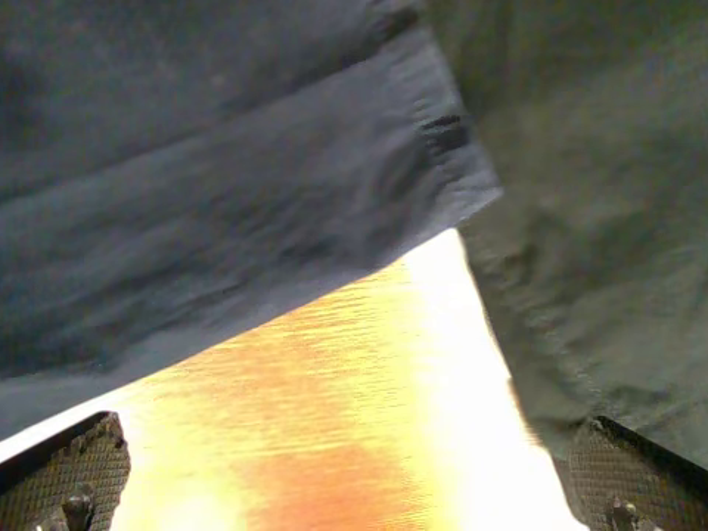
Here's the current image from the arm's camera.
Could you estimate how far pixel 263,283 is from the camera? 18.4 centimeters
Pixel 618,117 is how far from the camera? 14.7 centimeters
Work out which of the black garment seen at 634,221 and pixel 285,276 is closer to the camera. The black garment seen at 634,221
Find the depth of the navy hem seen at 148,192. 17.2 centimeters
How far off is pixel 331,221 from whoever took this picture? 17.4 centimeters
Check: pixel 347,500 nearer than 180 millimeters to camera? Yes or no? No
